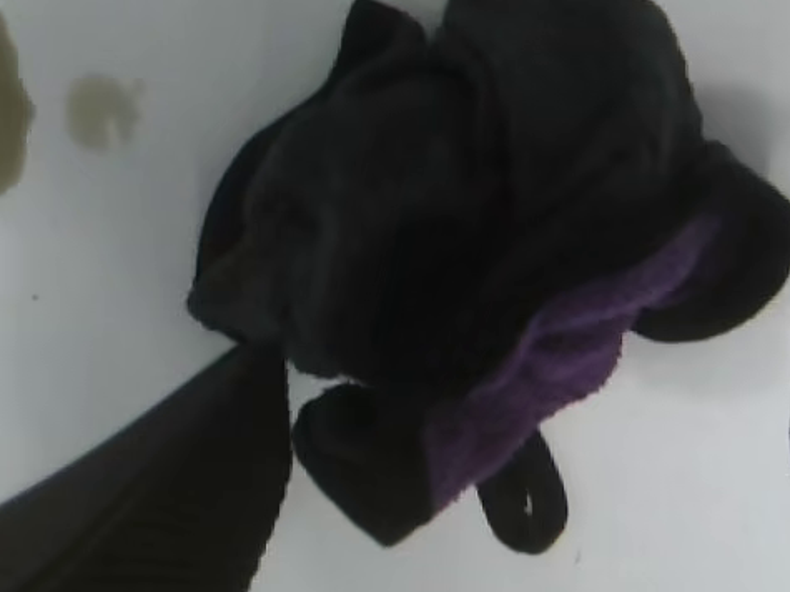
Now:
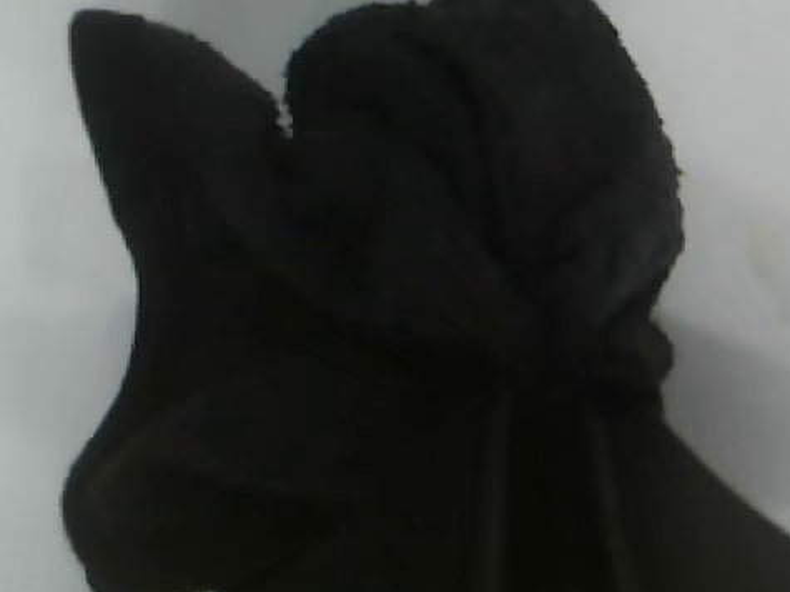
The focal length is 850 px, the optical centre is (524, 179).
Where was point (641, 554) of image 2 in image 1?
on the gripper
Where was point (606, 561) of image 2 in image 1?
on the gripper
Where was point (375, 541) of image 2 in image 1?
on the gripper
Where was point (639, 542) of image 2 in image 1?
on the gripper
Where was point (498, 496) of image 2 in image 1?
on the gripper
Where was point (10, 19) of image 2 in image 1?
out of view
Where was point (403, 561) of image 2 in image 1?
on the gripper
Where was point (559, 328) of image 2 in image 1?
moved
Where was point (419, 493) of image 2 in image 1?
on the gripper
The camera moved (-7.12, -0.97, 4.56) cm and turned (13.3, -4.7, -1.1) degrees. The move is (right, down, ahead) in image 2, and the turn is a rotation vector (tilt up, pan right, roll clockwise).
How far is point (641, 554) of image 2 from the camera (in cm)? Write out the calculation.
Same point in image 1: it moves with the camera, so can't triangulate
Depth by eye ≈ 6.9 cm
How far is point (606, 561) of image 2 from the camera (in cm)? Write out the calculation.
Same point in image 1: it moves with the camera, so can't triangulate
Depth by eye ≈ 6.8 cm
